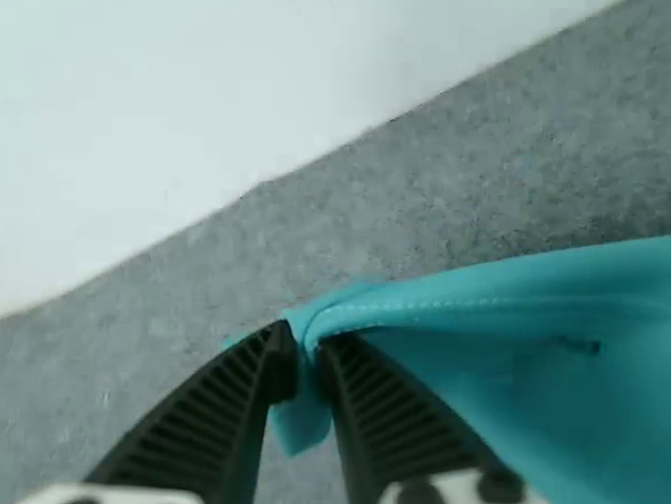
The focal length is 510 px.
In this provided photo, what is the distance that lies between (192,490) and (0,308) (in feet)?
1.745

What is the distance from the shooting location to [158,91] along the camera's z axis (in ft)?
1.196

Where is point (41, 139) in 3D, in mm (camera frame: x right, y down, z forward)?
(-215, -82, 373)

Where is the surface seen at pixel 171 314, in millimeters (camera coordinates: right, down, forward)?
(-142, 54, 444)

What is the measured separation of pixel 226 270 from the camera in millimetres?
441

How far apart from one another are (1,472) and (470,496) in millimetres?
498

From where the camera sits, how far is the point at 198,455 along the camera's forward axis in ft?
0.284

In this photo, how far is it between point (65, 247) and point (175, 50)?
22.5 centimetres

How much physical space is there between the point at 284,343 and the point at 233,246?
0.339 meters

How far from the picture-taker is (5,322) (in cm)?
52.4

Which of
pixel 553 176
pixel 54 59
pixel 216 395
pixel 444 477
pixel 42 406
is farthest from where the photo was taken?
pixel 42 406

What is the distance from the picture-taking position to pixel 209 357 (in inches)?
15.96

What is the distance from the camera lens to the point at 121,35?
0.326 metres

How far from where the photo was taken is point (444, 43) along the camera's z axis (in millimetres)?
395

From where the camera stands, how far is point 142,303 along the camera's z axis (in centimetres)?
46.3

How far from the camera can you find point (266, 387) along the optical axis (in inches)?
4.42

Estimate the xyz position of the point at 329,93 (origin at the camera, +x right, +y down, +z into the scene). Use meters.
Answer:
(-0.005, -0.125, 0.404)

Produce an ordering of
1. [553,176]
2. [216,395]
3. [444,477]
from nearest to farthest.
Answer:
1. [444,477]
2. [216,395]
3. [553,176]

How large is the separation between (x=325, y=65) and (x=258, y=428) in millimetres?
330

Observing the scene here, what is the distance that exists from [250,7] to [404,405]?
1.008 ft

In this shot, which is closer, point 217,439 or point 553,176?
point 217,439

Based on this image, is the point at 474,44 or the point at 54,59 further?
the point at 474,44

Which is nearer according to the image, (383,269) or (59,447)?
(383,269)
